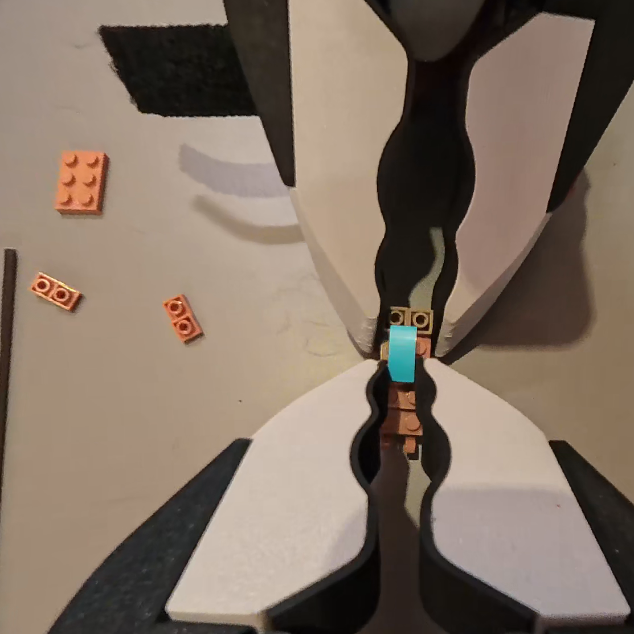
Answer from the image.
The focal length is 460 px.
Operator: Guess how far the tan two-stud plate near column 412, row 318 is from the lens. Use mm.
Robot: 148 millimetres
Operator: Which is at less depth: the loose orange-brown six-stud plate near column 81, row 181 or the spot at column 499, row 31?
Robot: the spot at column 499, row 31
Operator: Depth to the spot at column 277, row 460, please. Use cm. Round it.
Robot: 9 centimetres
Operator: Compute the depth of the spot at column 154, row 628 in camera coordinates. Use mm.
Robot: 59 millimetres
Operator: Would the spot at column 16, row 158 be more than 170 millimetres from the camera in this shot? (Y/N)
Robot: Y
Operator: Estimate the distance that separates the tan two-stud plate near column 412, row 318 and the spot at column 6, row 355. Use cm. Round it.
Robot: 15 centimetres
